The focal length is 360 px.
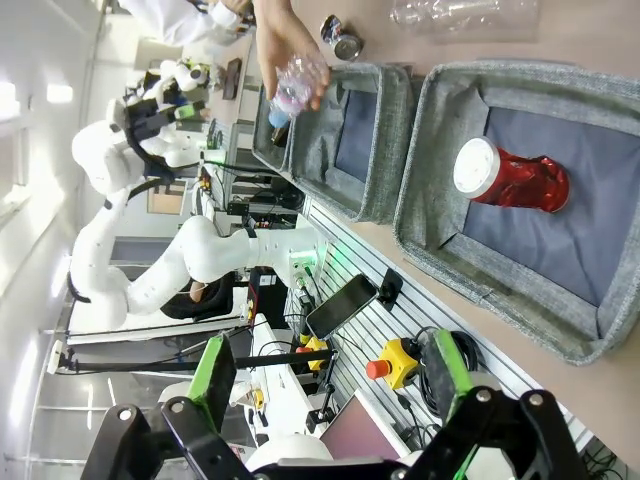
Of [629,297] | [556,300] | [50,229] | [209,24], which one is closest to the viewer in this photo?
[629,297]

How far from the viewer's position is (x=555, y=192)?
0.952 ft

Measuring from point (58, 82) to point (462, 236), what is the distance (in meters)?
4.478

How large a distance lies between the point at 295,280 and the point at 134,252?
520.9cm

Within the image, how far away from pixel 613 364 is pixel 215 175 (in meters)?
2.492

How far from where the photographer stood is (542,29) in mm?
300

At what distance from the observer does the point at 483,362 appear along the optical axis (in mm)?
546

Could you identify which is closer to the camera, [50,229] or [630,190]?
[630,190]

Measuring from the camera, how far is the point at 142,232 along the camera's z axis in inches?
213.20

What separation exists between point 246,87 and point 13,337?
2941mm

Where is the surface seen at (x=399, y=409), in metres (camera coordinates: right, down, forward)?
(0.174, 0.359, 0.734)

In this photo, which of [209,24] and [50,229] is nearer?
[209,24]

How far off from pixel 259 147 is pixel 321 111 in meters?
0.331

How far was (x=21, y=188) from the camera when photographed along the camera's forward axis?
2549 millimetres

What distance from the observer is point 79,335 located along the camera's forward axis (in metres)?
3.157

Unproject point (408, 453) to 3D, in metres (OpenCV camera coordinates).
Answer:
(0.174, 0.410, 0.626)

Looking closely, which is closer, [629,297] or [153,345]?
[629,297]

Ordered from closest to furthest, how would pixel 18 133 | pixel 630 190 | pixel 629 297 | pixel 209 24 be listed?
pixel 629 297
pixel 630 190
pixel 209 24
pixel 18 133

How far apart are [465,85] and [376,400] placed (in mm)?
710

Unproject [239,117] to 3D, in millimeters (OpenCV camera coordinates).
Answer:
(-514, -819, 2159)

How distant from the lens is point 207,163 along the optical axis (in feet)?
7.742

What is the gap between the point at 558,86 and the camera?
0.256m

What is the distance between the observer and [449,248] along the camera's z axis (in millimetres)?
440
